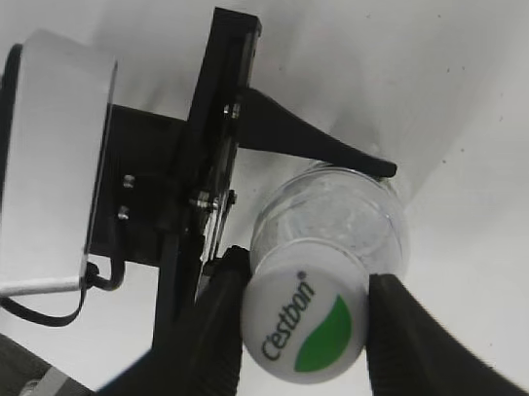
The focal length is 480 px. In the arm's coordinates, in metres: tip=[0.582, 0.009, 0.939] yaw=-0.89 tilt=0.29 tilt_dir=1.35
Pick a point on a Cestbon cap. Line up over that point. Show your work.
Cestbon cap: at (303, 323)
Where the gripper would land: (306, 310)
Error right in the image ≈ 0.001 m
Error up in the image ≈ 0.002 m
Image right, in the arm's axes = (cos(yaw), sin(yaw)) = (cos(-0.89), sin(-0.89)) = (0.629, -0.777)
Image up, in the arm's axes = (-sin(yaw), cos(yaw)) = (0.777, 0.629)
Move = error right × image right + error up × image up = 0.001 × (0.629, -0.777) + 0.002 × (0.777, 0.629) = (0.002, 0.000) m
Target = tip + move = (0.582, 0.009) + (0.002, 0.000) = (0.584, 0.009) m
Length of the move = √(0.002² + 0.000²) = 0.002 m
Already lined up (within 0.02 m)? 0.002 < 0.02, so yes
